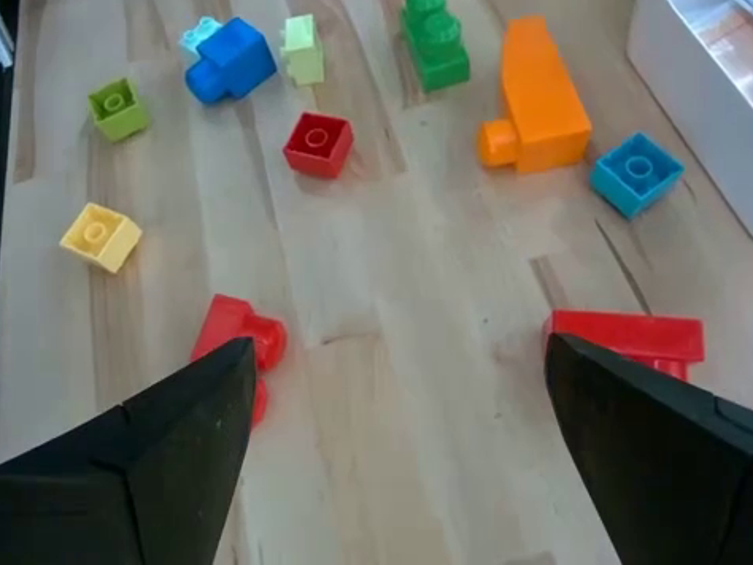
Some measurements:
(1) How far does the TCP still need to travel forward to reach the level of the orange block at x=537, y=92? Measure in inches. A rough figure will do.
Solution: 8 in
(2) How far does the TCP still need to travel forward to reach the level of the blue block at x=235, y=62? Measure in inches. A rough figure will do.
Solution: 11 in
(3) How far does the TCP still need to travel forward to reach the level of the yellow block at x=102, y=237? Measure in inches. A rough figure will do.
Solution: 8 in
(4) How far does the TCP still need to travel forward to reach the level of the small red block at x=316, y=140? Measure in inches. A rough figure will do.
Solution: 9 in
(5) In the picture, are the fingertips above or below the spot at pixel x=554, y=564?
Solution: above
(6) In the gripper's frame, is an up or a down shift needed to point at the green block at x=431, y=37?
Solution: up
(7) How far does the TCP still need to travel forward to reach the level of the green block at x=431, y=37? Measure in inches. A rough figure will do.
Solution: 10 in
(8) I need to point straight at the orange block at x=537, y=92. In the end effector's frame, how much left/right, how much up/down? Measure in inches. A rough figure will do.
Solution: right by 3 in and up by 2 in
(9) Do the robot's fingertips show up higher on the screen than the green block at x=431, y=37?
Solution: no
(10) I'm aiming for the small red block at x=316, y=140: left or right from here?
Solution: left
